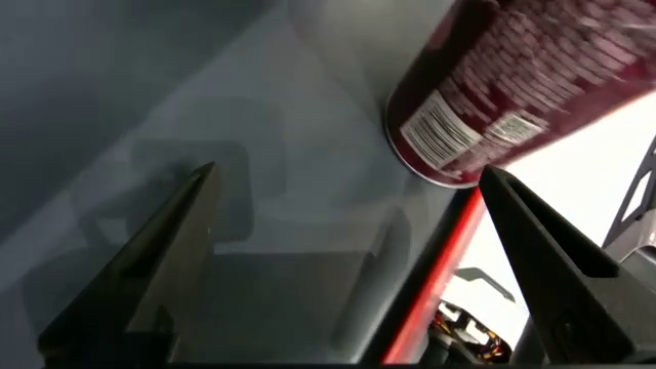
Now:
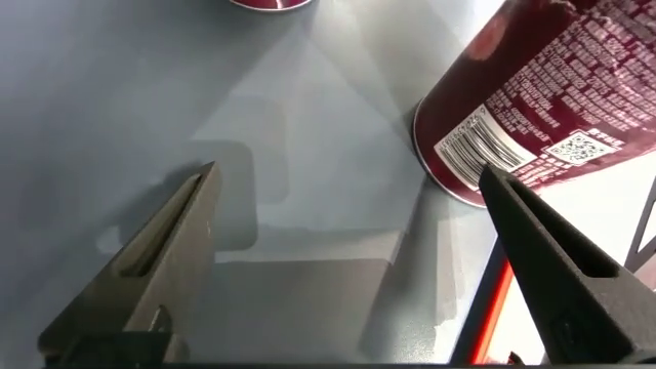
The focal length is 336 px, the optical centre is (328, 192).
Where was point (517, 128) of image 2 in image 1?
[464, 111]
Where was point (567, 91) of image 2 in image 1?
[499, 78]
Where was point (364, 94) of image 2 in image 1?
[341, 82]
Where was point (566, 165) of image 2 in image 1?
[508, 144]
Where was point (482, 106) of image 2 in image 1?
[436, 91]
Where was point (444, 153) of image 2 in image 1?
[409, 135]
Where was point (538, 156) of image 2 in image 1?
[484, 136]
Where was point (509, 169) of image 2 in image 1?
[463, 149]
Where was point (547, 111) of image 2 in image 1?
[486, 95]
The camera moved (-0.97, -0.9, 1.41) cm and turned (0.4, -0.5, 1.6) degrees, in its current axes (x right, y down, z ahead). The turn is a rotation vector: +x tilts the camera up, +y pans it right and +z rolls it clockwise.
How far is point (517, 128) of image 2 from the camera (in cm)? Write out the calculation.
In image 1: (464, 111)
Lens distortion: small
Without the rotation = (464, 111) rotated by (-0.4, 0.5, -1.6) degrees = (465, 109)
Parallax in x = 465 − 517 = -52 px
Pixels from centre = 465 − 328 = 137 px
Depth = (focal length × move right − pixels from centre × move ahead) / parallax = (336 × (-0.97) − 137 × 1.41) / (-52) = (-325.92 − 193.17) / (-52) = -519.09 / (-52) = 10.0 cm
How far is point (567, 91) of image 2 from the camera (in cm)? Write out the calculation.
In image 1: (499, 78)
Lens distortion: small
Without the rotation = (499, 78) rotated by (-0.4, 0.5, -1.6) degrees = (499, 75)
Parallax in x = 499 − 567 = -68 px
Pixels from centre = 499 − 328 = 171 px
Depth = (focal length × move right − pixels from centre × move ahead) / parallax = (336 × (-0.97) − 171 × 1.41) / (-68) = (-325.92 − 241.11) / (-68) = -567.03 / (-68) = 8.3 cm
